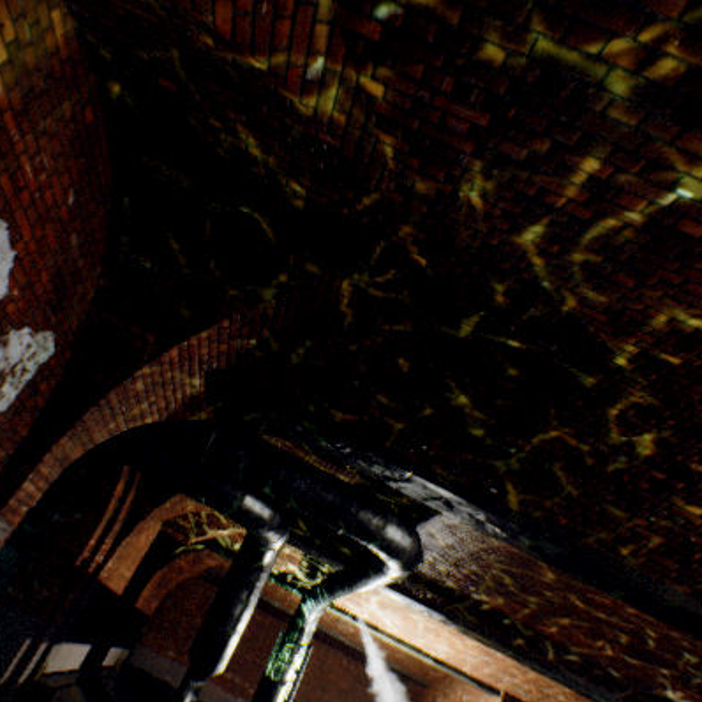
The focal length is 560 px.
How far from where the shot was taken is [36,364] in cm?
451

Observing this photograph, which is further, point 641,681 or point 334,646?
point 334,646

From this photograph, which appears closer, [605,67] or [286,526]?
[605,67]

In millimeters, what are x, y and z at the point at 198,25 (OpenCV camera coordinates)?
(-732, -1537, 2616)

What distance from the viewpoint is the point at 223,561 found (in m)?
17.6

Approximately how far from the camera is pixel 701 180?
2.67 m

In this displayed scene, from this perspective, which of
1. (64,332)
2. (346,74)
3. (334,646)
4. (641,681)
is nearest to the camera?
(346,74)

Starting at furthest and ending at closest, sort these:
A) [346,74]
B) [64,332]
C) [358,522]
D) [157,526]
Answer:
1. [157,526]
2. [358,522]
3. [64,332]
4. [346,74]

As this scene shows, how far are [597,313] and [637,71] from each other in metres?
1.70

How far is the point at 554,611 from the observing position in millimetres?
8756

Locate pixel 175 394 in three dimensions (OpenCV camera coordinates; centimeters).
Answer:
(-189, 46, 586)

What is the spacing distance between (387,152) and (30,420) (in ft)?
12.8

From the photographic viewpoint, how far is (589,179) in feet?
9.53

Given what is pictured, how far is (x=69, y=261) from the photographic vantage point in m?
4.31

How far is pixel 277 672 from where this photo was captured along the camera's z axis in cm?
1311

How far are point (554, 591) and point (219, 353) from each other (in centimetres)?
595

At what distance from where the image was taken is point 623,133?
260cm

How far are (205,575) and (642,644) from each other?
703 inches

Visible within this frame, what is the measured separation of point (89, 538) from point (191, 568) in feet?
33.6

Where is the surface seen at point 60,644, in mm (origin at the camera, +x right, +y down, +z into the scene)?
(-4702, 4740, 8676)

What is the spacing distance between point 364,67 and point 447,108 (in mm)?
458

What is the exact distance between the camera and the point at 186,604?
72.4ft

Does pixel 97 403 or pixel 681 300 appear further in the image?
pixel 97 403
